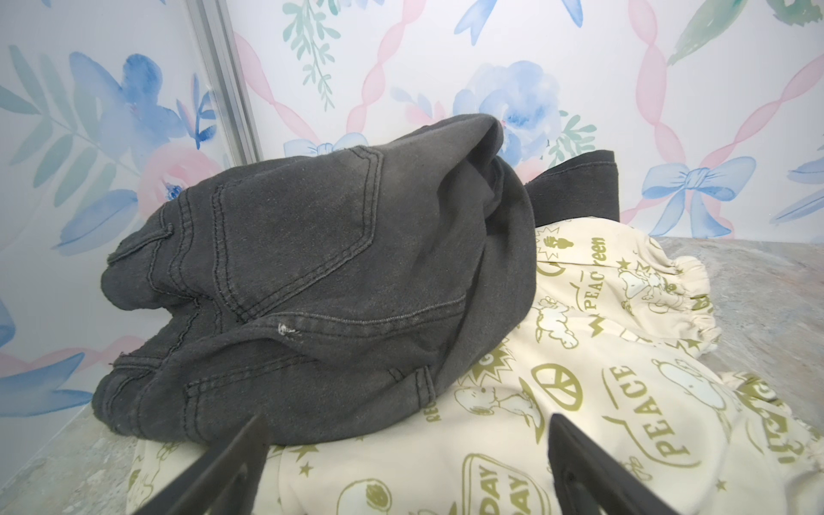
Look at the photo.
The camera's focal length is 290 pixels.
Give the pixel coordinates of the dark grey garment.
Answer:
(312,249)
